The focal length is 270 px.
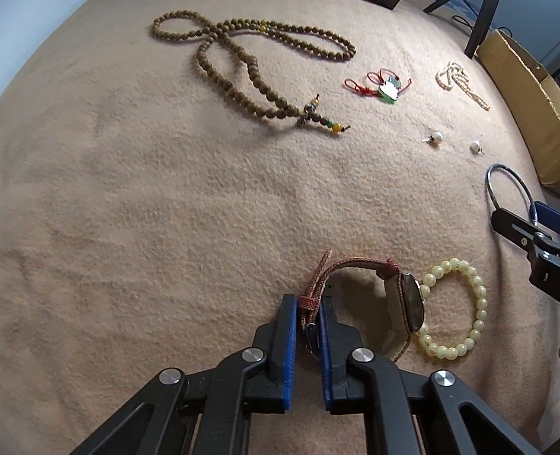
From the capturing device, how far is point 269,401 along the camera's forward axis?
6.2 cm

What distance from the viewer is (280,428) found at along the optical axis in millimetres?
103

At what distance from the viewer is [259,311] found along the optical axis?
121 millimetres

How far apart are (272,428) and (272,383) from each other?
0.062 metres

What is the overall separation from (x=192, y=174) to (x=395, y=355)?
144 mm

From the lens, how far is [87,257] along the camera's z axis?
0.384 feet

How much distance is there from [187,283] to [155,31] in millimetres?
226

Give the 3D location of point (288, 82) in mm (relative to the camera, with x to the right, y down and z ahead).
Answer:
(4, -102, 168)

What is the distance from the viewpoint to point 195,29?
0.185 metres

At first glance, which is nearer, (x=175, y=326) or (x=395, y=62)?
(x=175, y=326)

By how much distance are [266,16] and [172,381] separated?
11.31 inches

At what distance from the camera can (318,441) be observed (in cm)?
10.1

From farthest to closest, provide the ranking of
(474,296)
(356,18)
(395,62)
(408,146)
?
1. (356,18)
2. (395,62)
3. (408,146)
4. (474,296)

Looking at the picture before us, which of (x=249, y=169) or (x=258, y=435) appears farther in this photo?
(x=249, y=169)

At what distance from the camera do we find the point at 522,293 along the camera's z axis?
138mm

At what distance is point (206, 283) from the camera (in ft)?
0.401

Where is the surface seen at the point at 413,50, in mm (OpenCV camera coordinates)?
(140, -196, 217)

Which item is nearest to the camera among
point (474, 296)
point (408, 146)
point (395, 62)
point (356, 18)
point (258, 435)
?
point (258, 435)

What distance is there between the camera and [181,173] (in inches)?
5.42

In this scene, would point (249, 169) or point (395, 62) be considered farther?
point (395, 62)

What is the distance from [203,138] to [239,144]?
0.074ft

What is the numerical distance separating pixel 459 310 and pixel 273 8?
1.039ft

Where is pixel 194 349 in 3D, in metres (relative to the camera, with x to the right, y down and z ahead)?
(-0.041, 0.056, 0.112)
